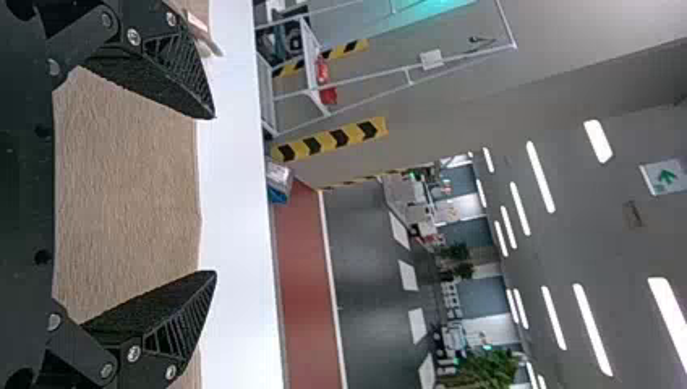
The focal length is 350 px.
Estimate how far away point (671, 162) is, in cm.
242.0
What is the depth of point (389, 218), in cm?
671.8
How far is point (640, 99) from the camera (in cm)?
228.9
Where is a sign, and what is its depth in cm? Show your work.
Pixel: (665, 174)
Endpoints: (662, 160), (669, 194)
Apparent size = √((669 − 662)² + (194 − 160)²) = 35 px
True size ≈ 23.7 cm
Distance = focal length × true size ÷ apparent size = 350 × 23.7 ÷ 35 = 237.0 cm
